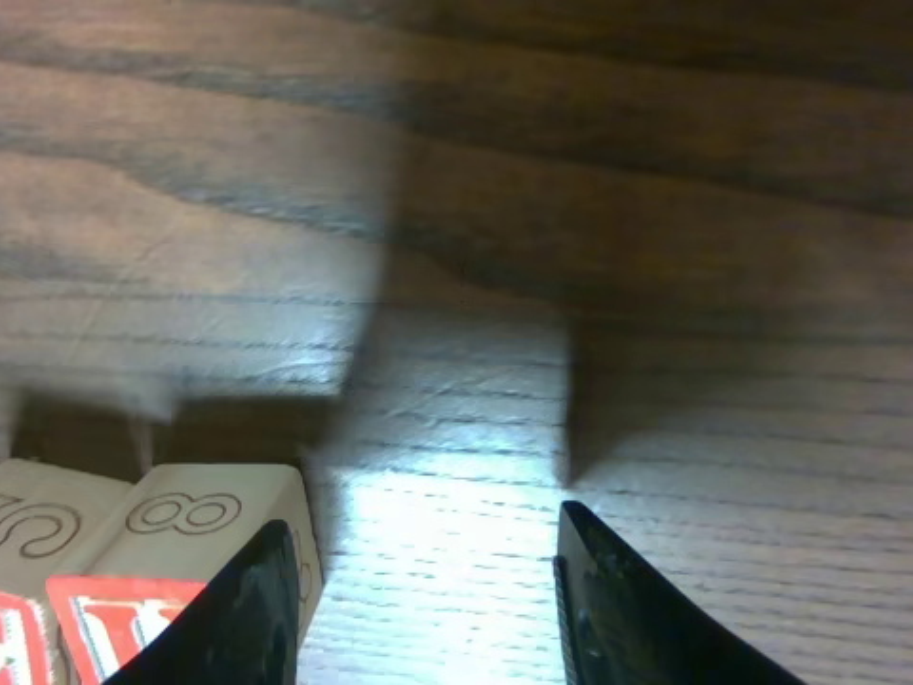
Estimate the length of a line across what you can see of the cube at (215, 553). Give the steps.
Physical span ≈ 4.2 cm
Endpoints: (48, 592), (311, 532)
Span in the image = √((311 − 48)² + (592 − 532)²) = 270 px
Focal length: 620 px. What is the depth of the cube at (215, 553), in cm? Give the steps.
Distance from the camera = focal length × physical span ÷ span in the image = 620 × 4.2 ÷ 270 = 9.6 cm
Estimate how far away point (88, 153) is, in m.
0.097
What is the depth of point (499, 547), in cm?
11.1
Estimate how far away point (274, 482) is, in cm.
10.8
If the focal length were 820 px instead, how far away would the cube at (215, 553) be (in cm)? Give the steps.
Distance from the camera = focal length × physical span ÷ span in the image = 820 × 4.2 ÷ 270 = 12.8 cm
